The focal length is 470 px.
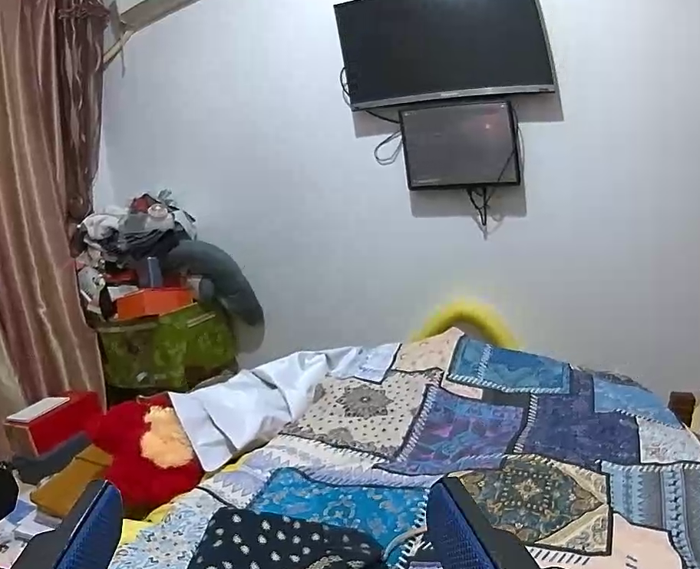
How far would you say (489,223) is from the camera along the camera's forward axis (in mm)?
1658

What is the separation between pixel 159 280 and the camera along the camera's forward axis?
5.684 ft

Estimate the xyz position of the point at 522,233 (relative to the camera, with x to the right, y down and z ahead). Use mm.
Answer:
(624, -195, 1619)

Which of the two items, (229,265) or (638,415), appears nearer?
(638,415)

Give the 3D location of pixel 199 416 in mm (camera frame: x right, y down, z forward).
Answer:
(-288, 254, 850)

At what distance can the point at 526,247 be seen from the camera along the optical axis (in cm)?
162.3

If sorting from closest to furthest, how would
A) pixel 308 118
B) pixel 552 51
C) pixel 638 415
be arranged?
pixel 638 415 → pixel 552 51 → pixel 308 118

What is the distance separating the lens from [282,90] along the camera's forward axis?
6.045ft

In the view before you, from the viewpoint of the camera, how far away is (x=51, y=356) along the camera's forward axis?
5.516 ft

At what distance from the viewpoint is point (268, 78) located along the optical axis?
1.853m

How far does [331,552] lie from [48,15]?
8.648ft

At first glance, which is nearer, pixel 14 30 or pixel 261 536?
pixel 261 536

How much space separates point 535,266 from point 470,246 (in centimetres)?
25.3

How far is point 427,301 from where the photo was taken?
179.9cm

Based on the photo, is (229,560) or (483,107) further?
(483,107)

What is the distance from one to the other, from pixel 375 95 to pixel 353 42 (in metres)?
0.236

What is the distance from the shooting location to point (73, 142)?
77.24 inches

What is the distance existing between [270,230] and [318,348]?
54.3 cm

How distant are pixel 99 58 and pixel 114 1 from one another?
35.8 cm

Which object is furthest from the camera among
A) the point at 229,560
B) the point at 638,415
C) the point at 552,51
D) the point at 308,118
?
the point at 308,118

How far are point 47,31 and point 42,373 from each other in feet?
5.695

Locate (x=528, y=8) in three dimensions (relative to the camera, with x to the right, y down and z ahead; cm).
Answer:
(66.2, -98.9, 137.8)

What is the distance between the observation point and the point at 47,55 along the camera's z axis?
5.930 feet
